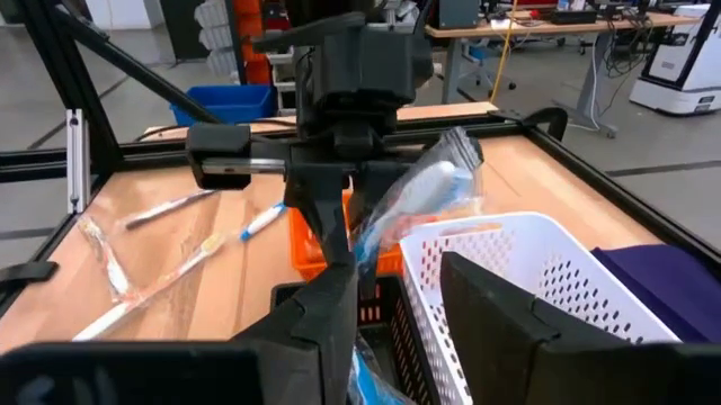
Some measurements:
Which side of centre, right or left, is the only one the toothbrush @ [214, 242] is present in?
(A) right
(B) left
(B) left

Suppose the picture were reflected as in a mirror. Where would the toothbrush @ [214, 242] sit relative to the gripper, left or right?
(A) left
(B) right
(B) right

